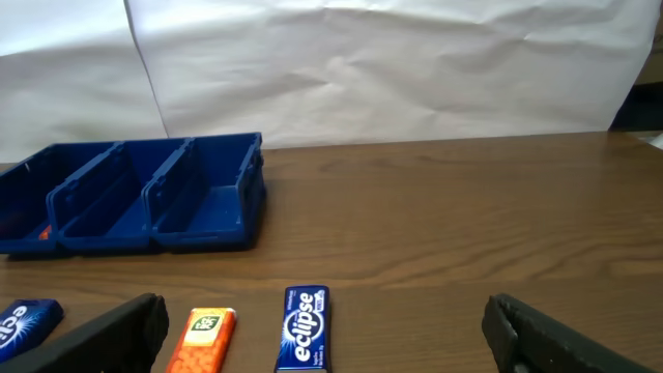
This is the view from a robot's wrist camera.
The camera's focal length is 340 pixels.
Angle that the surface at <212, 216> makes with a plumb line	90°
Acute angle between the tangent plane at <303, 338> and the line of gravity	86°
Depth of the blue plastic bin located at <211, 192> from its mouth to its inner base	8 centimeters
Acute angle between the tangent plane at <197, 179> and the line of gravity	4°
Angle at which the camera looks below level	30°
